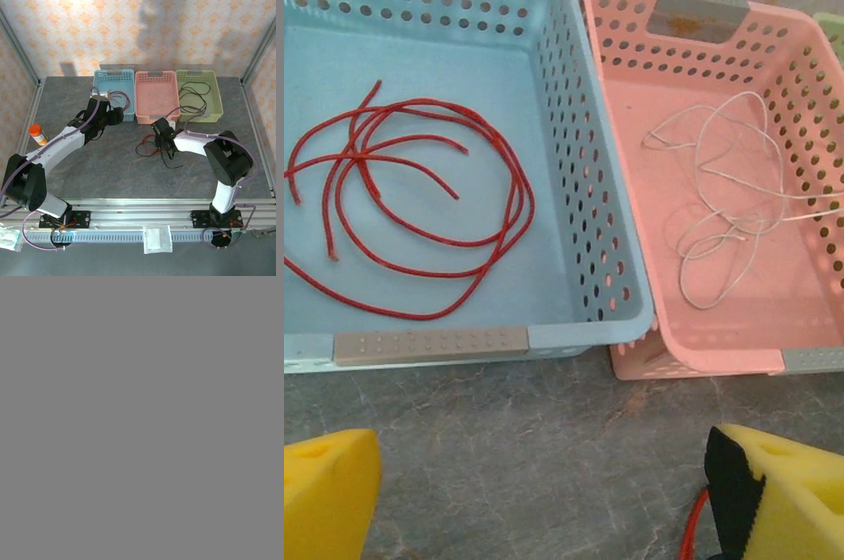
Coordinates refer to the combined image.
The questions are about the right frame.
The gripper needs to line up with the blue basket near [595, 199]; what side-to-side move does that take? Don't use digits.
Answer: Right: three centimetres.
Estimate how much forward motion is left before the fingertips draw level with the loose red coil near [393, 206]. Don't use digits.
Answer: Twenty-two centimetres.
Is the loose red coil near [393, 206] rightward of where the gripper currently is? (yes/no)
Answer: No.
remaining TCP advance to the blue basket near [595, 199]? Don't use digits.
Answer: Twenty centimetres.
